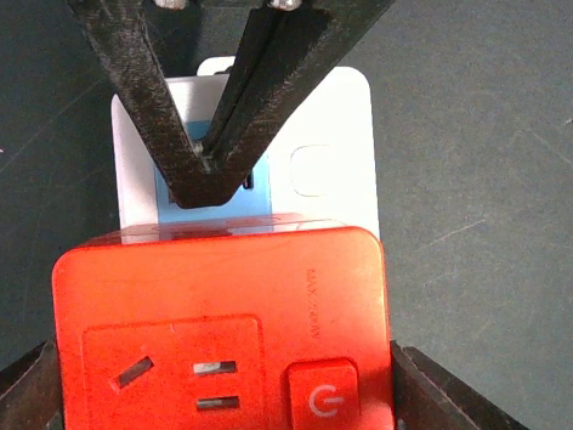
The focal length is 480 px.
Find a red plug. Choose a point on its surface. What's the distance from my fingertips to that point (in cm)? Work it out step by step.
Where the fingertips would meet: pixel (232, 370), depth ~ 9.6 cm
Red plug: pixel (226, 356), depth ~ 8.3 cm
Ahead = object depth - fingertip depth = 8.3 - 9.6 = -1.3 cm
Right of the fingertips ~ -0.1 cm
Down from the fingertips ~ -0.7 cm
Distance = sqrt(ahead**2 + right**2 + down**2) = sqrt((-1.3)**2 + (-0.1)**2 + (-0.7)**2) = 1.5 cm
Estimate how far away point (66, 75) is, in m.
0.168
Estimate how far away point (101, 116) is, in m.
0.168
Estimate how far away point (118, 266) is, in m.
0.082
